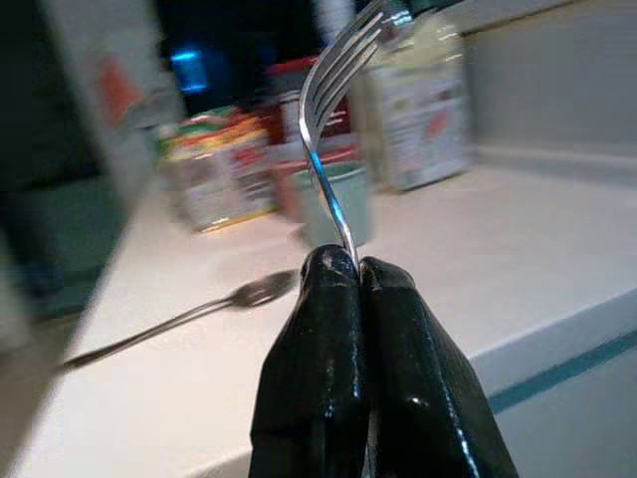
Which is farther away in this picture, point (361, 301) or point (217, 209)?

point (217, 209)

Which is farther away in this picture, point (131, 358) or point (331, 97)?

point (131, 358)

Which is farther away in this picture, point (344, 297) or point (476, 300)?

point (476, 300)

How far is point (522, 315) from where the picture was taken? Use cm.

28.3 cm

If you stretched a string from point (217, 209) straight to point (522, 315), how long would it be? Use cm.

45.6 cm

